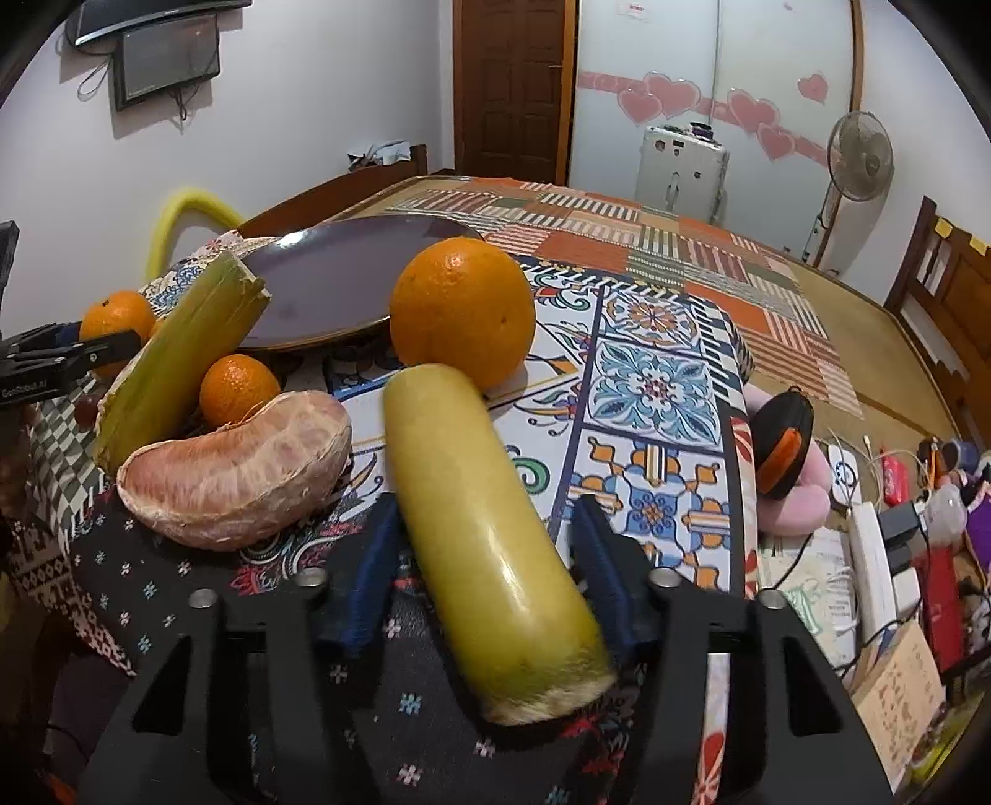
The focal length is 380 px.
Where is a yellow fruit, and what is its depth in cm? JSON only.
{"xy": [462, 300], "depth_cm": 12.9}
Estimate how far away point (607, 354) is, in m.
0.19
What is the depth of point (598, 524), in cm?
9.7
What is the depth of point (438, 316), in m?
0.13
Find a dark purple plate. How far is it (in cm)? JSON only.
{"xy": [332, 275], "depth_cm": 23.9}
